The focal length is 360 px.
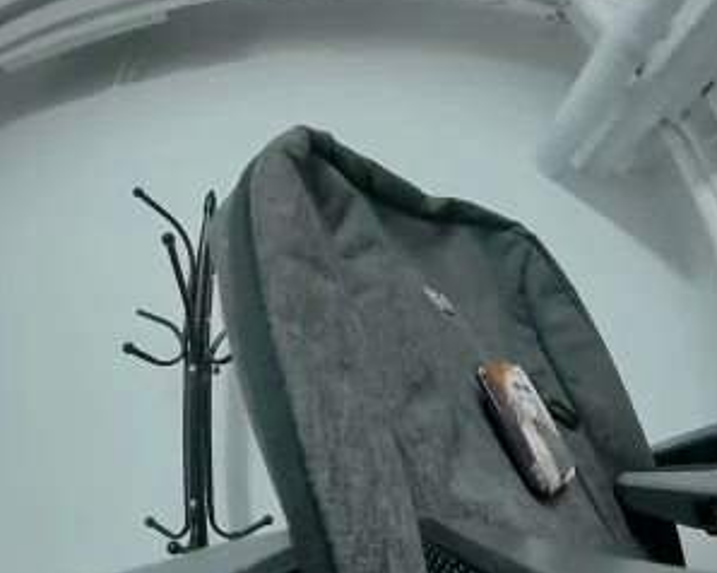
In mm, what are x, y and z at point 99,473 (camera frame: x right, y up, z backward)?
(-706, -471, -782)

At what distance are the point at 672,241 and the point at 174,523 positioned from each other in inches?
74.91

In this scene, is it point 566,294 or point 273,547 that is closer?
point 273,547

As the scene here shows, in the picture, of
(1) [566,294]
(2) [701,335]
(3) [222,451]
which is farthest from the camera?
(2) [701,335]

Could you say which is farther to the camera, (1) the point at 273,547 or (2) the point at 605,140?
(2) the point at 605,140

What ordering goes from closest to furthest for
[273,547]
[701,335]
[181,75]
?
[273,547] < [701,335] < [181,75]

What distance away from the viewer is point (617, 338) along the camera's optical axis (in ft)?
3.19

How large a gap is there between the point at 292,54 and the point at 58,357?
4.750 feet

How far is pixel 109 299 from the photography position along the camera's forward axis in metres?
0.99

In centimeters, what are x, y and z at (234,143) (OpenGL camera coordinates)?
(-43.4, 51.0, -124.3)

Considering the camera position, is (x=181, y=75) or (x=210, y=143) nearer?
(x=210, y=143)

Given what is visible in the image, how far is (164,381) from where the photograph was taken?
2.931 ft

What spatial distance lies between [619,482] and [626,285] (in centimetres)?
114.5

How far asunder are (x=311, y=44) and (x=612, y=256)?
1.49 m

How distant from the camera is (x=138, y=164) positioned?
1209mm

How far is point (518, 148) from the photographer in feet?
4.18

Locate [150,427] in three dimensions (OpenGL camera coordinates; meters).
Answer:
(-0.555, -0.353, -0.841)

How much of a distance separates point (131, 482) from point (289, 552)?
1.01m

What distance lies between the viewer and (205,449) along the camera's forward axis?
1.634 ft

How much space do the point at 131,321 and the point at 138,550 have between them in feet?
2.05

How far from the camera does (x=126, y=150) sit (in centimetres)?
124.4

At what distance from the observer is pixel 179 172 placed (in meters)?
1.19

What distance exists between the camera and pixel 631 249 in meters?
1.11
